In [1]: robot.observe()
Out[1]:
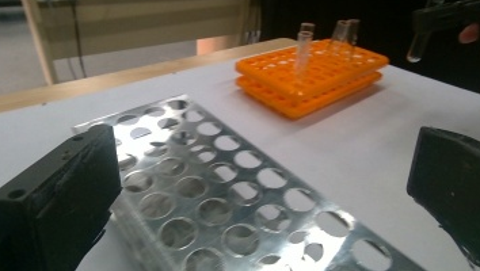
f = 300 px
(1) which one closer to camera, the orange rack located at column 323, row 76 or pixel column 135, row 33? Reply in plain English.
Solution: It's the orange rack located at column 323, row 76.
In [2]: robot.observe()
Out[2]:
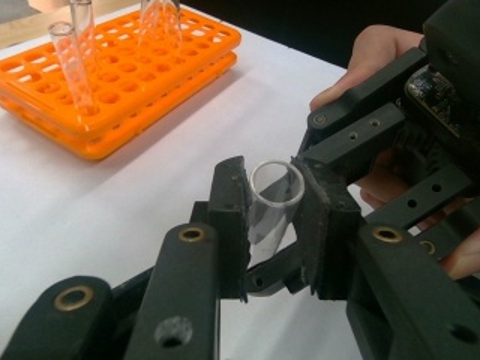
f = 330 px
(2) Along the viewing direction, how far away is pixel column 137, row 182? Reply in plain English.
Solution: Approximately 10.7 inches.
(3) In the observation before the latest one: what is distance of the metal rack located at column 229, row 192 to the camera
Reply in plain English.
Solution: Somewhere near 7.0 inches.
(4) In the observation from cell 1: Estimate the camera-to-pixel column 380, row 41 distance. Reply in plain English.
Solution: Approximately 46.8 inches.
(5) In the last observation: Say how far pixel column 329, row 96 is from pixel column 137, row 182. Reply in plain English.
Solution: About 7.3 inches, straight-line.
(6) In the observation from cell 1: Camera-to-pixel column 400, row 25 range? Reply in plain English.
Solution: Depth: 43.4 inches.
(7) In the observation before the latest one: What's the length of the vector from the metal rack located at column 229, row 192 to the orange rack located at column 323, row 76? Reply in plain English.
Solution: I get 11.2 inches.
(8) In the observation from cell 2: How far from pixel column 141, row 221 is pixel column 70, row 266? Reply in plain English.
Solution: My estimate is 2.2 inches.
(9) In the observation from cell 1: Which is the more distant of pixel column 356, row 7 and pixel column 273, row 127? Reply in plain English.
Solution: Pixel column 356, row 7 sits farther back.
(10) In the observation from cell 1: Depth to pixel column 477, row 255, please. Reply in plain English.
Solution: About 3.0 inches.
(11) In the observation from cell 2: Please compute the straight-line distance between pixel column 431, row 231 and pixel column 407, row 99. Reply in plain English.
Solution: ~2.0 inches
